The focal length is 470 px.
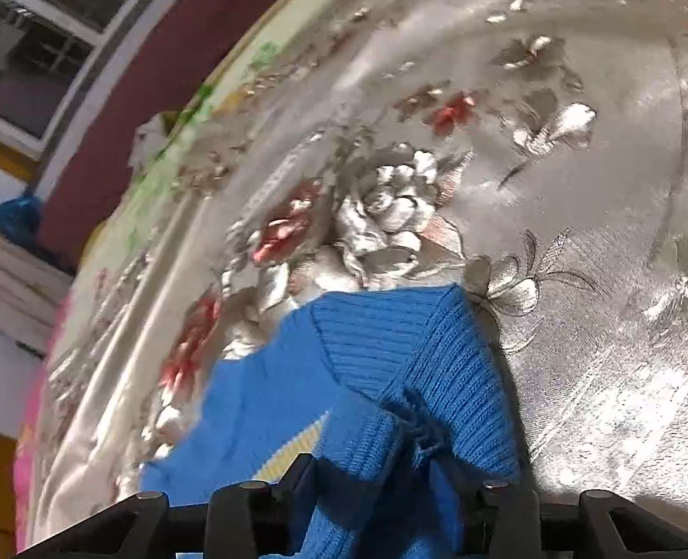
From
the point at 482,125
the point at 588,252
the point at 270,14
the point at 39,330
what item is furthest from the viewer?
the point at 39,330

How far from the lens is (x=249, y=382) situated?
26.6 centimetres

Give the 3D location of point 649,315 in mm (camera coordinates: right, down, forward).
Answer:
(99, 8, 131)

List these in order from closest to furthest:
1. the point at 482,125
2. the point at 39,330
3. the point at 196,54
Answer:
the point at 482,125 < the point at 196,54 < the point at 39,330

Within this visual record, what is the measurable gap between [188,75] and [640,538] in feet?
6.379

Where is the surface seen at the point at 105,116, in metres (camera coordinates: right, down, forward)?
(-1.004, -0.722, 1.754)

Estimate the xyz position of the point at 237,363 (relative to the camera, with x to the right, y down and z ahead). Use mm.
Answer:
(-66, 50, 284)

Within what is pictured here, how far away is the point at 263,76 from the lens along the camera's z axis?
663mm

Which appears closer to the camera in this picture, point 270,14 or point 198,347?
point 198,347

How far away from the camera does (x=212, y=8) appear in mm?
1565

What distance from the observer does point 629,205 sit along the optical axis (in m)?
0.152

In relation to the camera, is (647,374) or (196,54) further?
(196,54)

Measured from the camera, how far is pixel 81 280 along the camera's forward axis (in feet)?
3.756

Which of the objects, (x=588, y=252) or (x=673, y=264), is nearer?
(x=673, y=264)

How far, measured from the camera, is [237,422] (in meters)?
0.260

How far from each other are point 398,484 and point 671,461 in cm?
8.4

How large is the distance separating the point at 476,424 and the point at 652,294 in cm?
7.4

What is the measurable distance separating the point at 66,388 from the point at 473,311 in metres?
0.813

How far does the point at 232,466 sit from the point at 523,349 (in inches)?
6.80

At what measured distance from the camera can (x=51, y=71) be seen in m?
1.862

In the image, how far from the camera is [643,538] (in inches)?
2.34

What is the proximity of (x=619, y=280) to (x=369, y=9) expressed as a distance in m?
0.458

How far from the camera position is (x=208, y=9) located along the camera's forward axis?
1.567m
